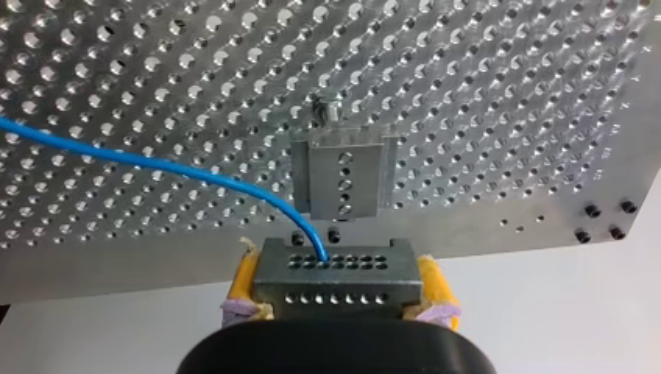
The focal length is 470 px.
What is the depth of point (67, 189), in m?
0.328
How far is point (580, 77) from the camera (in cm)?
30.6
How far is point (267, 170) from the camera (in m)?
0.332
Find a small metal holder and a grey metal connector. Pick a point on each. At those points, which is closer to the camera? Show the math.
Small metal holder: at (340, 181), depth ≈ 19.9 cm
Grey metal connector: at (335, 275), depth ≈ 11.6 cm
Depths: 11.6 < 19.9
Closer to the camera: grey metal connector
